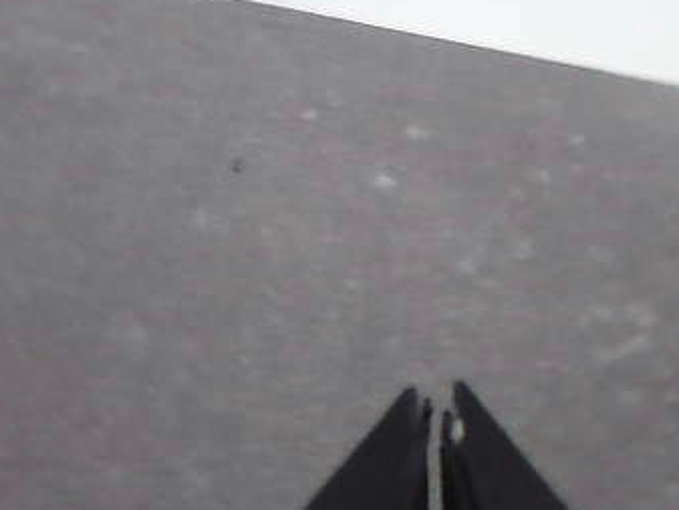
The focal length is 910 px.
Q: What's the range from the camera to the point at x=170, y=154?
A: Roughly 480 millimetres
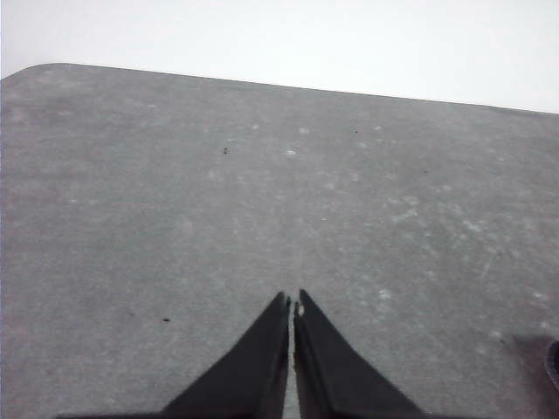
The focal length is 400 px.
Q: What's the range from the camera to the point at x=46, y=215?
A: Roughly 328 millimetres
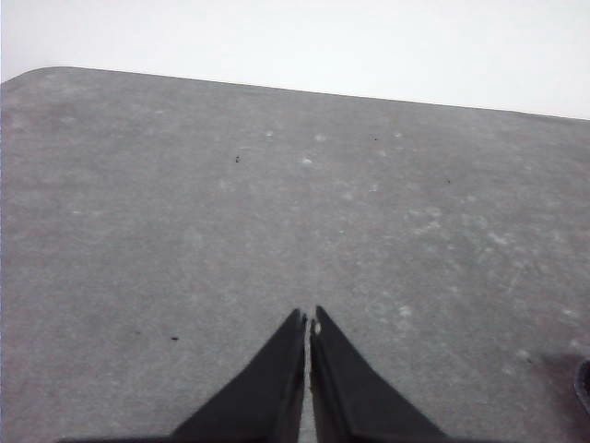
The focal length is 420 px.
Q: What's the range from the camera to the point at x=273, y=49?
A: Roughly 665 millimetres
